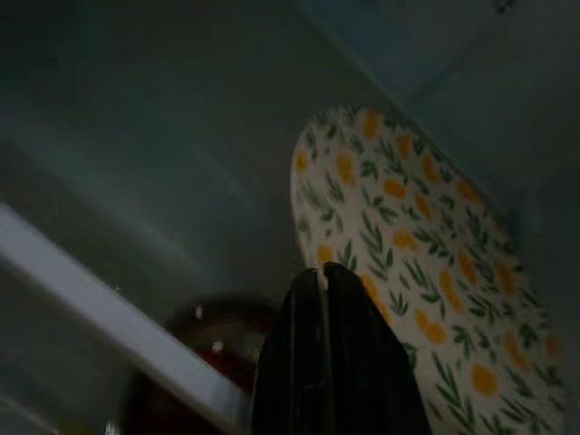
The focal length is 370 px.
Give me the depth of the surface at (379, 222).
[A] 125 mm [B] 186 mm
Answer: B
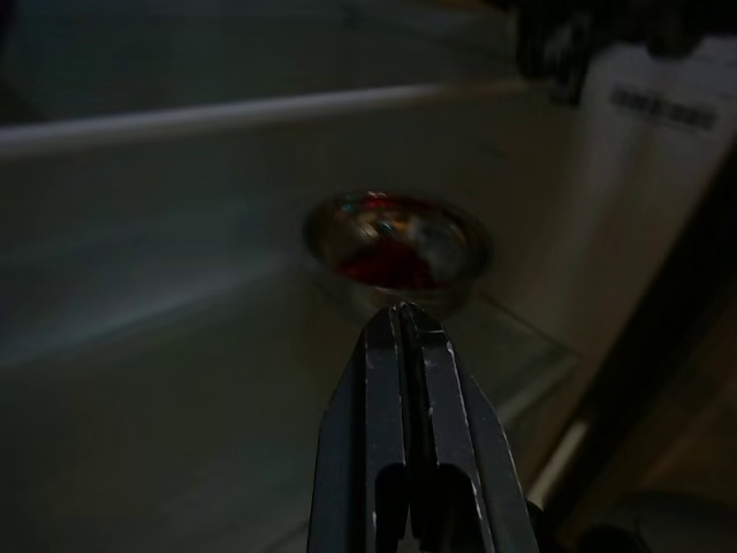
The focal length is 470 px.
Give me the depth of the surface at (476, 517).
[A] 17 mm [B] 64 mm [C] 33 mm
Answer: B
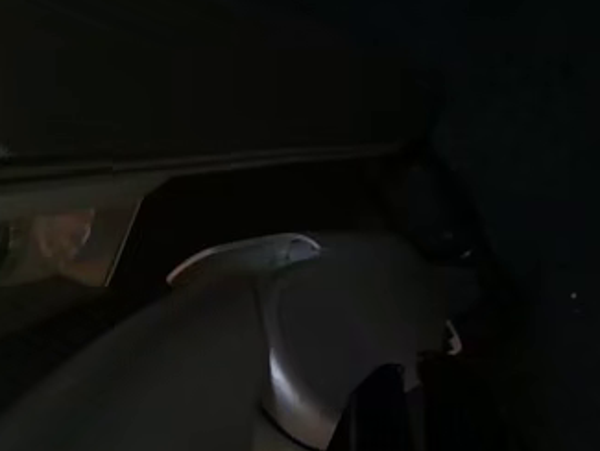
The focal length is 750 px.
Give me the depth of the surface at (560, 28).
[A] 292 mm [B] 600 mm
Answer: B
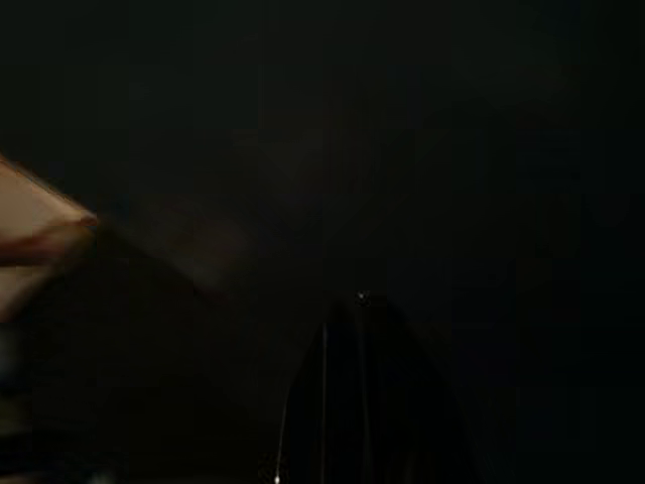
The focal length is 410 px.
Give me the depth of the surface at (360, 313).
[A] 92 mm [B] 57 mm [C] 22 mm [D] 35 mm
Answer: A
